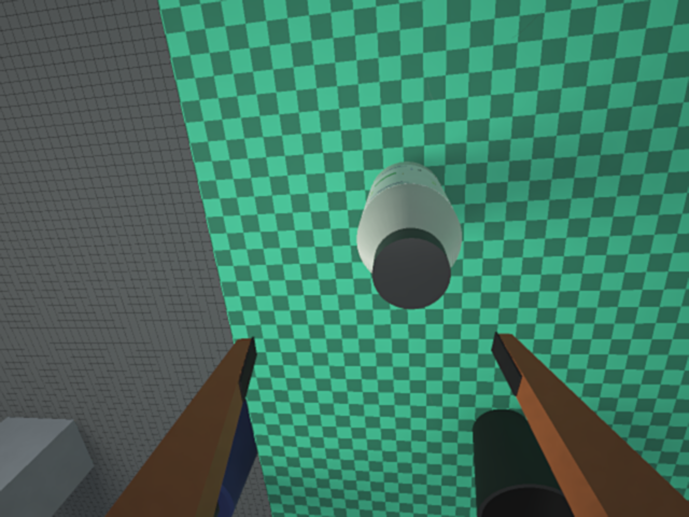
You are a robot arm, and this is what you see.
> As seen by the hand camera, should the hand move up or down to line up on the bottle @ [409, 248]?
Up
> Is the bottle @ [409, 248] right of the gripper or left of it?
Right
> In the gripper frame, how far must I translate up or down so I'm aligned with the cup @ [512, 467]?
17.3 cm down
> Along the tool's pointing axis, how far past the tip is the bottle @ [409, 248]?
Approximately 3.5 cm
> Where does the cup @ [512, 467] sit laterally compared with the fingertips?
10.8 cm to the right
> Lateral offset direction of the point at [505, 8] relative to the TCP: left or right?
Right
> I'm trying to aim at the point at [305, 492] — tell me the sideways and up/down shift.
4.8 cm to the left, then 32.1 cm down
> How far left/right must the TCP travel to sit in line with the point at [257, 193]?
7.0 cm to the left
